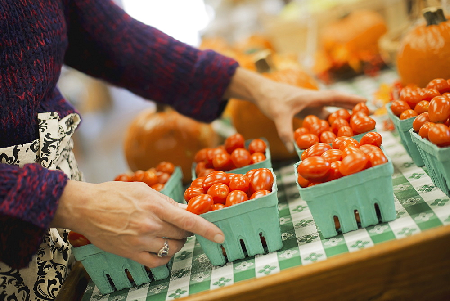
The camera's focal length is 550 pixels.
> Tell me by how much the surface at (216, 166) is farther from the camera than the red tomato at (314, 168).
~0.172 m.
> From the orange pumpkin at (166, 141), how far is the pile of tomatoes at (339, 159)?
~0.470 m.
> From where this photo was taken, how far away is the pile of tomatoes at (339, 159)?
~0.639 m.
> What's the camera depth reading for the green berry basket at (115, 269)?
~0.672 m.
> How much distance separates the camera from the surface at (352, 72)?
~1.311 m.
> Of the orange pumpkin at (166, 141) and the surface at (372, 33), which one is farther from the camera?
The surface at (372, 33).
